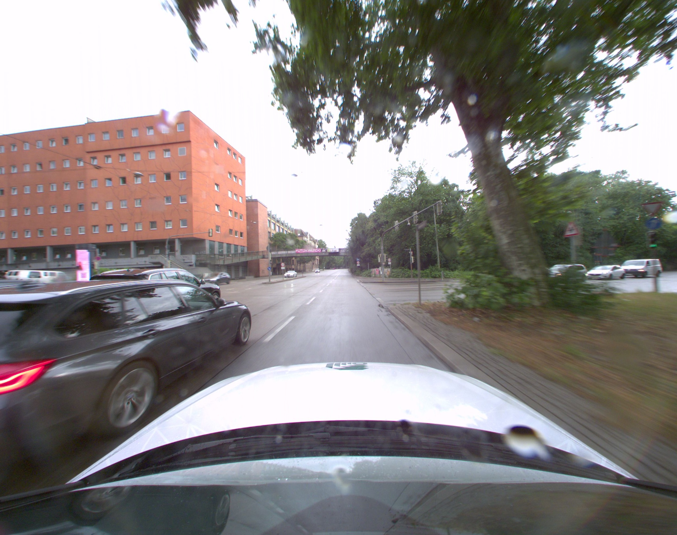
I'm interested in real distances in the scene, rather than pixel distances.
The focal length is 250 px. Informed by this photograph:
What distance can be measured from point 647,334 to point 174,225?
1981 inches

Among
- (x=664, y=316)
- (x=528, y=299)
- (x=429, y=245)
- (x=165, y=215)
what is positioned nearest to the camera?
(x=528, y=299)

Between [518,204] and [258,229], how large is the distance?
2458 inches

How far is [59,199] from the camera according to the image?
1760 inches

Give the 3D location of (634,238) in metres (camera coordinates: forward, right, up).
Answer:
(46.77, 53.73, 4.93)

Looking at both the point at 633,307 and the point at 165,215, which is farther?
the point at 165,215

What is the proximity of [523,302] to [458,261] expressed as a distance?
2.47 meters

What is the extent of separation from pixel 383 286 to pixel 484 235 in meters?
12.7

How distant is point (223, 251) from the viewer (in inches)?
1950

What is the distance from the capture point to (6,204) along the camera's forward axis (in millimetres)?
46291

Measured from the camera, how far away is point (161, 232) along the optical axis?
41879mm

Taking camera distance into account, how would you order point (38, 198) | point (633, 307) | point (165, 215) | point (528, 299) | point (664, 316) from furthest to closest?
point (38, 198) → point (165, 215) → point (633, 307) → point (664, 316) → point (528, 299)

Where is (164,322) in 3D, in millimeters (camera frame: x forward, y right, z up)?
(3029, -2139, -666)

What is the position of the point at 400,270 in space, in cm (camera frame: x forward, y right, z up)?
(3882, 884, -73)

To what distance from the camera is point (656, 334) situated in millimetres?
5018

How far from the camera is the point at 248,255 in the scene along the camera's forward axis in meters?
63.5

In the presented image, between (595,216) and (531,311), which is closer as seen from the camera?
(531,311)

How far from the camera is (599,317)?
6.57 metres

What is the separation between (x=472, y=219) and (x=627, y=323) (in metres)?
4.64

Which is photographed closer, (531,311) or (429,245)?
(531,311)

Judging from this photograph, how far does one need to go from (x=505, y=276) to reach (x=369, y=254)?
40.7m

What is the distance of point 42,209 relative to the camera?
46381 mm

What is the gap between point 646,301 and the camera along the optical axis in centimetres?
887
